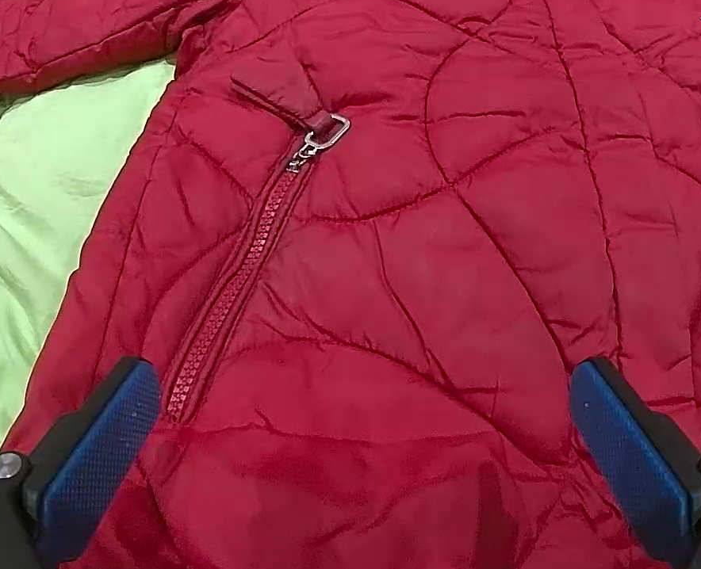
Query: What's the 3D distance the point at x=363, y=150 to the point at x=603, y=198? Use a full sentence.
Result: The point at x=603, y=198 lies at a distance from the point at x=363, y=150 of about 120 millimetres.
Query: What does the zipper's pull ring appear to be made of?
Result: The pull ring appears to be made of silver-coloured metal.
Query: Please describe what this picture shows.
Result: A red quilted jacket with a zippered pocket lies on a light green fabric surface, with two blue-padded gripper fingers visible at the lower left and right.
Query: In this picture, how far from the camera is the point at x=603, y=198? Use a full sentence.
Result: The camera sees the point at x=603, y=198 at a depth of 214 millimetres.
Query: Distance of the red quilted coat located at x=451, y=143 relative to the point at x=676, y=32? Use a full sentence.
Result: The segment joining the point at x=676, y=32 and the red quilted coat located at x=451, y=143 has a length of 208 millimetres.
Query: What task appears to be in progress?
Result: Possibly handling a garment or its zipper
